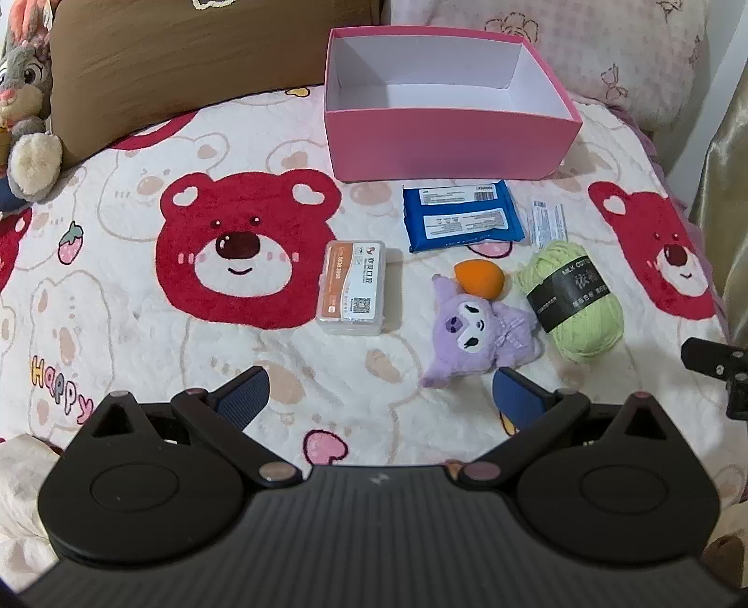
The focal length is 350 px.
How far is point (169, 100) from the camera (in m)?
0.435
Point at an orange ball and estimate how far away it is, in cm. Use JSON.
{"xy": [481, 279], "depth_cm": 32.8}
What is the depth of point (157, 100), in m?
0.424
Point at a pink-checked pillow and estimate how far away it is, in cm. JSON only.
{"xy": [629, 54], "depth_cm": 38.5}
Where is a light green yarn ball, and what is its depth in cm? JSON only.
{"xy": [593, 330], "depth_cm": 26.8}
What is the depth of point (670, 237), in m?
0.374
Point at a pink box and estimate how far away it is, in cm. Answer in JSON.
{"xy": [424, 125], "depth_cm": 33.0}
